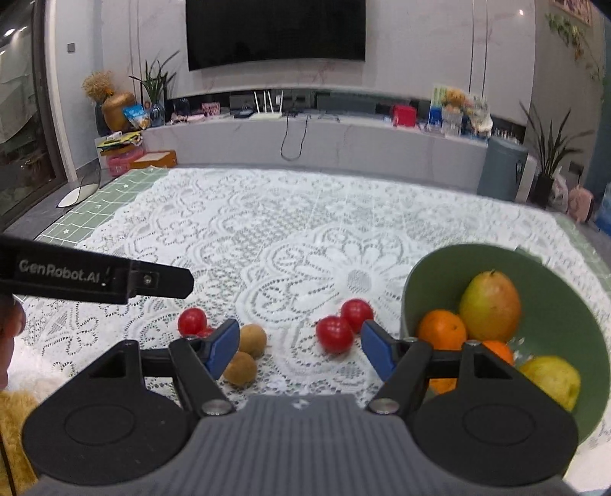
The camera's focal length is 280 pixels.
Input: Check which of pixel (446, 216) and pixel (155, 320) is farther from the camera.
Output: Of pixel (446, 216) and pixel (155, 320), the one with the larger depth is pixel (446, 216).
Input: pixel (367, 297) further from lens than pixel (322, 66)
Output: No.
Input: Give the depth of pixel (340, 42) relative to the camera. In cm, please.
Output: In this image, the depth of pixel (340, 42) is roughly 136.7 cm.
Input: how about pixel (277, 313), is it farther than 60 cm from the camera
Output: No.
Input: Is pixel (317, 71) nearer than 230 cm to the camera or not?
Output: Yes.
